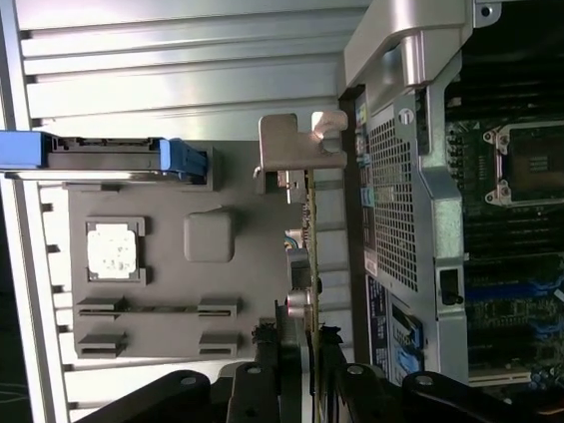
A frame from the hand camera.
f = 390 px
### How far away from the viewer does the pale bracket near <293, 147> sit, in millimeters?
132 millimeters

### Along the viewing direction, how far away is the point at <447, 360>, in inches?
8.5 inches

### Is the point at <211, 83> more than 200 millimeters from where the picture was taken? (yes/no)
yes

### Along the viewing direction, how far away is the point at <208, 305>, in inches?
13.7 inches

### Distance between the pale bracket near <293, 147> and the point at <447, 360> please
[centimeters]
16.0 centimeters

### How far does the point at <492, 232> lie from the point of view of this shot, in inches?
14.4 inches

